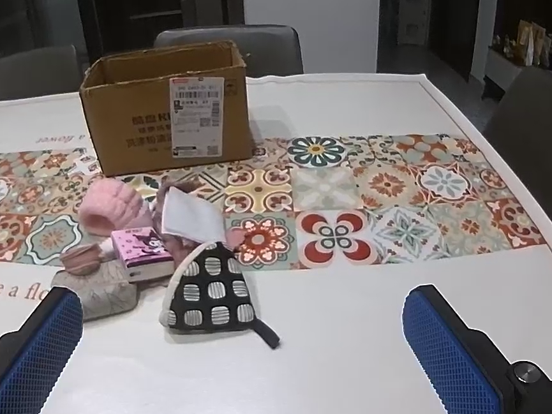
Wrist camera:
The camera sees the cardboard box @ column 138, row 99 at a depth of 20 in.
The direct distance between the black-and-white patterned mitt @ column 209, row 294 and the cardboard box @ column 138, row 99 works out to 12 in.
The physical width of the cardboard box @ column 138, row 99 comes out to 9 in.
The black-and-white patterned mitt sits 14 in from the camera.
